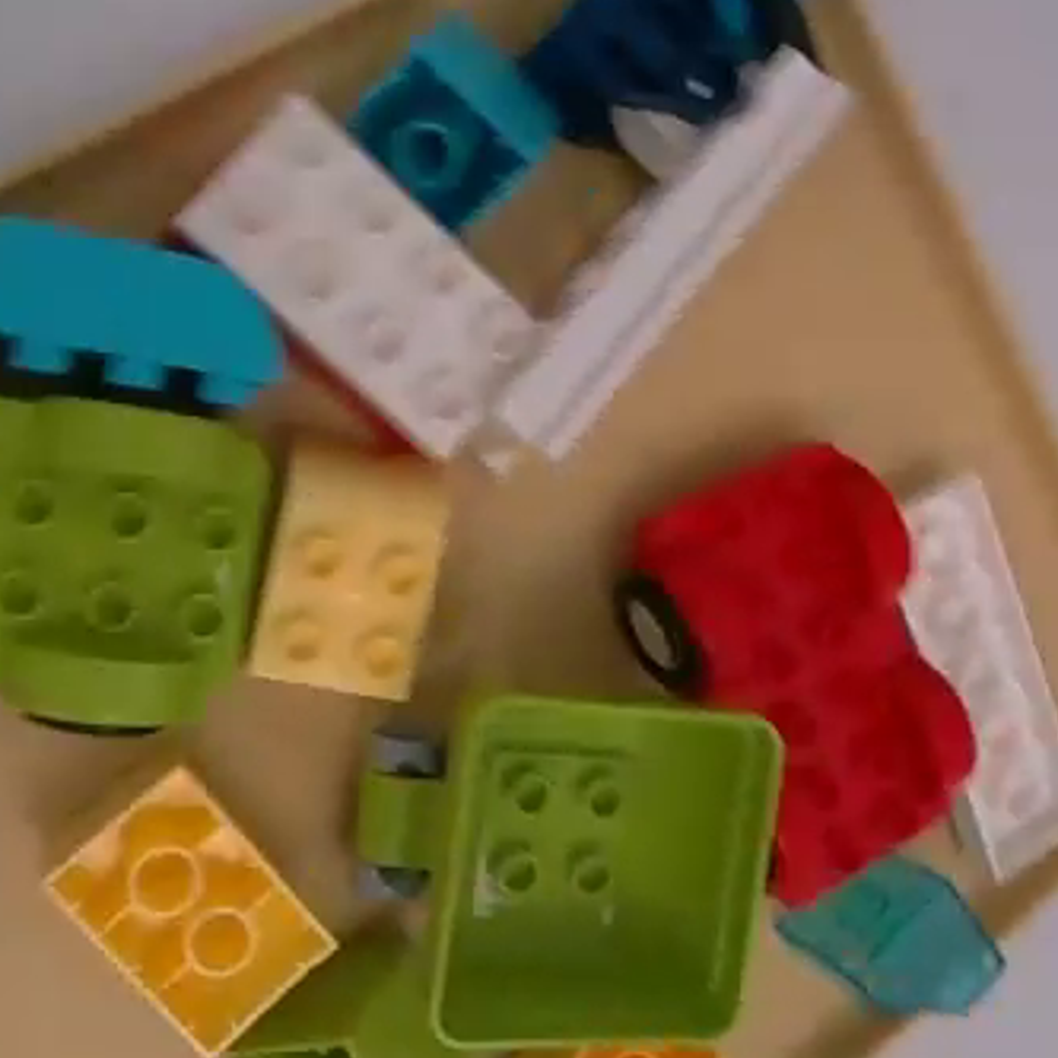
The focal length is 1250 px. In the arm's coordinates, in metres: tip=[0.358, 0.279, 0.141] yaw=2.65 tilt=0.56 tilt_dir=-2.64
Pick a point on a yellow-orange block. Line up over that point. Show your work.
Yellow-orange block: pixel (192, 910)
Going straight down, the gripper lands at: (236, 690)
Error right in the picture ≈ -0.009 m
Error up in the picture ≈ -0.041 m
Picture right, in the arm's axes = (cos(yaw), sin(yaw)) = (cos(2.65), sin(2.65)) = (-0.882, 0.472)
Picture up, in the arm's axes = (-sin(yaw), cos(yaw)) = (-0.472, -0.882)
Move = error right × picture right + error up × picture up = -0.009 × (-0.882, 0.472) + (-0.041) × (-0.472, -0.882) = (0.027, 0.032) m
Target = tip + move = (0.358, 0.279) + (0.027, 0.032) = (0.385, 0.311) m
Distance to move = √(0.027² + 0.032²) = 0.042 m
Lined up already (within 0.02 m)? 0.042 ≥ 0.02, so no
